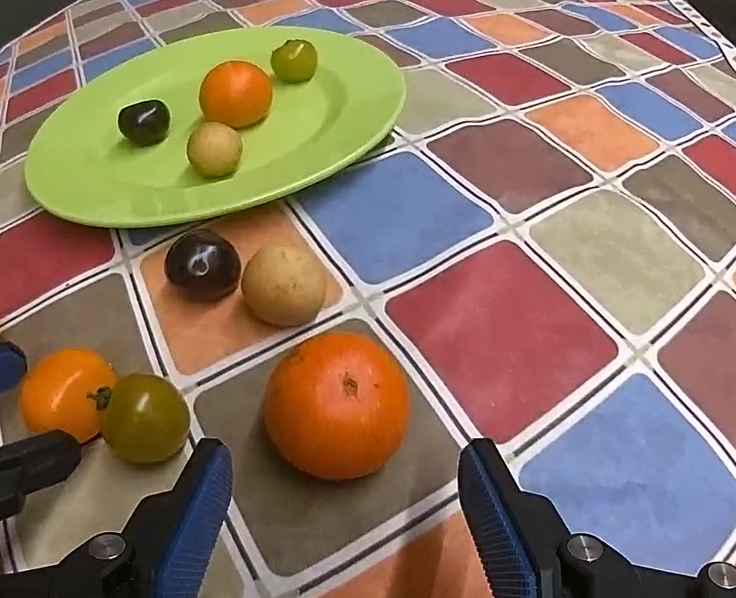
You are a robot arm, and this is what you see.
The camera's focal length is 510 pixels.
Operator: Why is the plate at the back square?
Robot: It isn't square; the plate has a rounded, oval-looking shape.
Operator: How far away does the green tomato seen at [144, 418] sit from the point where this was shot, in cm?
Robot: 13.3
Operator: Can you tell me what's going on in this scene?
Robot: Several small round fruits or vegetables in orange, green, tan and dark shades sit on a surface with a colourful tile pattern. Some of them are on a plate towards the back, while others lie directly on the patterned surface. Black and blue gripper fingers reach in from the bottom, on either side of a large orange one.
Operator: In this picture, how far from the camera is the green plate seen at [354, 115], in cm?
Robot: 24.8
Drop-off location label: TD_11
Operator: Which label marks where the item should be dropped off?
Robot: The drop-off location label is TD_11.
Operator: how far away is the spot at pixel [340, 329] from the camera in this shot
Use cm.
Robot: 18.0
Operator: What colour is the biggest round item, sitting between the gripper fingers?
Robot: It is orange.
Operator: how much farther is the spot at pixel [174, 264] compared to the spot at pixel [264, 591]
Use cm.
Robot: 5.6
